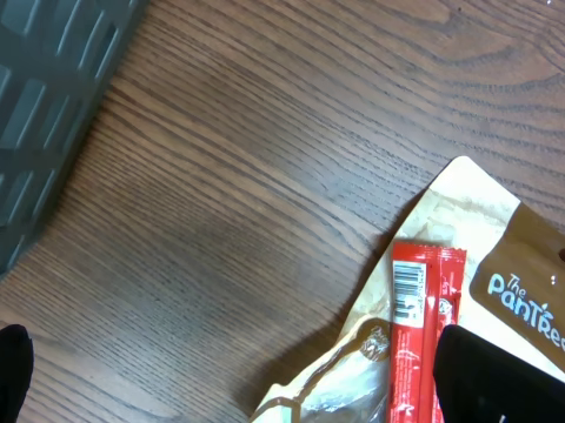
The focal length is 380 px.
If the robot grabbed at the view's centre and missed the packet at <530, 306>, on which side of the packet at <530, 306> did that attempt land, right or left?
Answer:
left
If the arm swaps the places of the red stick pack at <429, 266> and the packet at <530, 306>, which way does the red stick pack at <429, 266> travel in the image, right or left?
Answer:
right
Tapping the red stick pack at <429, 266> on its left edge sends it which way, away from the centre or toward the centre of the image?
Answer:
away from the centre
